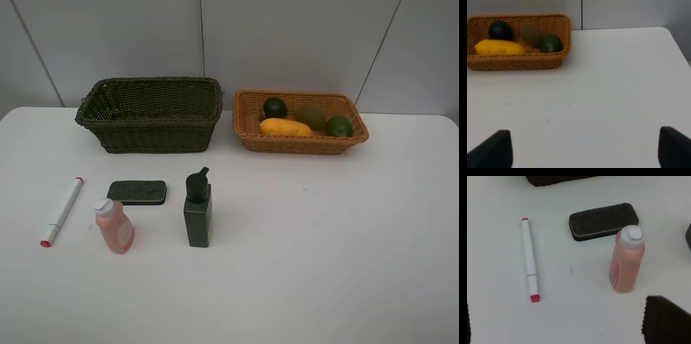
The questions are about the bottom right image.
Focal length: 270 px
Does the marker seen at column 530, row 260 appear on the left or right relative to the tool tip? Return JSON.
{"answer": "left"}

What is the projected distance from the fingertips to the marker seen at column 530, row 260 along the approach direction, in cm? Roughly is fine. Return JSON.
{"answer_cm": 27}

